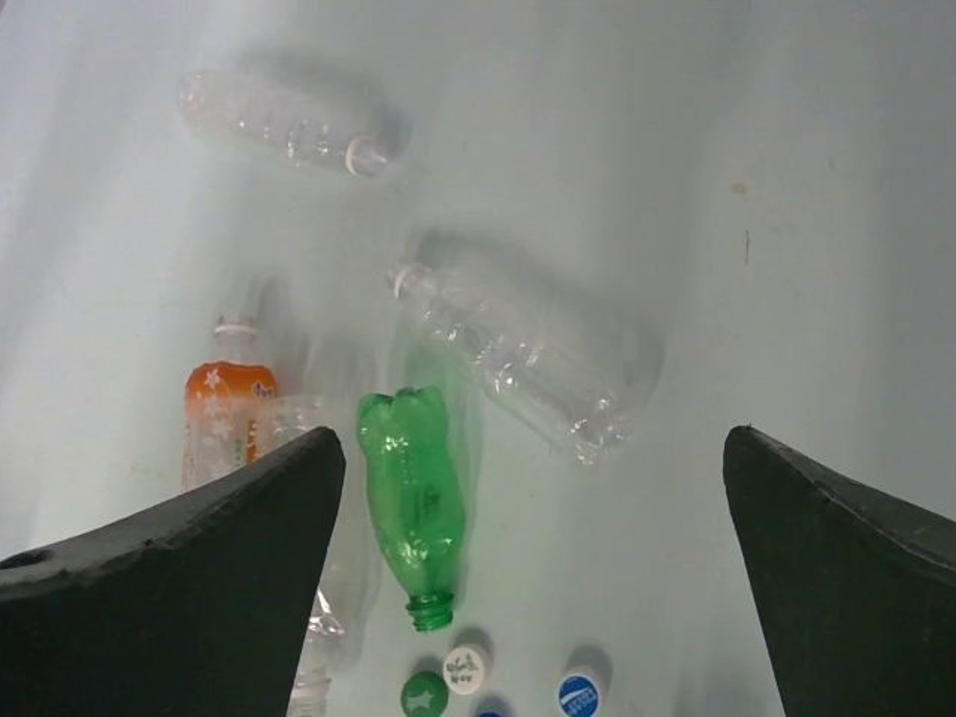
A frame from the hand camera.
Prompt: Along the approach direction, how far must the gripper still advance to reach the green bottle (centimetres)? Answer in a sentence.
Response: Looking down the gripper's axis, the fingertips are behind the green bottle by 11.7cm.

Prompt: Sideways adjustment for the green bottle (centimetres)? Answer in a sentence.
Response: Taken left-right from the claw, the green bottle is located 7.5cm left.

